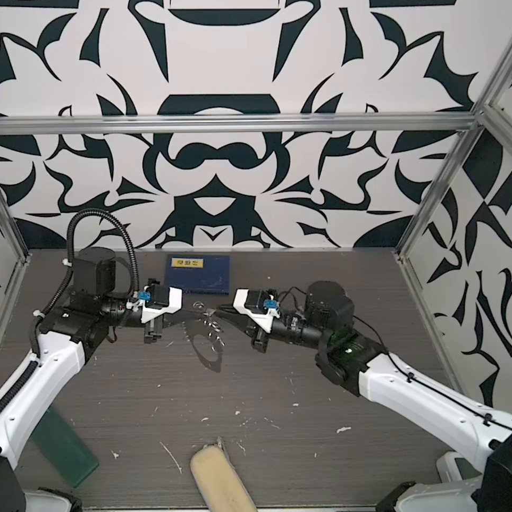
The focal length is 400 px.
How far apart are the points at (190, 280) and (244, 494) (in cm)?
57.3
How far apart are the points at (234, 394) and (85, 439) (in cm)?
34.7
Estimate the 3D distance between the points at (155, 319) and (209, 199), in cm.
58.9
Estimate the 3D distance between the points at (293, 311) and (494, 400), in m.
0.617
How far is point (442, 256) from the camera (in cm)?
108.5
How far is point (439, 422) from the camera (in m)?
0.493
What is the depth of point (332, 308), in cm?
58.5
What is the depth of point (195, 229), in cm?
122.2
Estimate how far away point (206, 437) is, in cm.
87.7
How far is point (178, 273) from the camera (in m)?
1.168
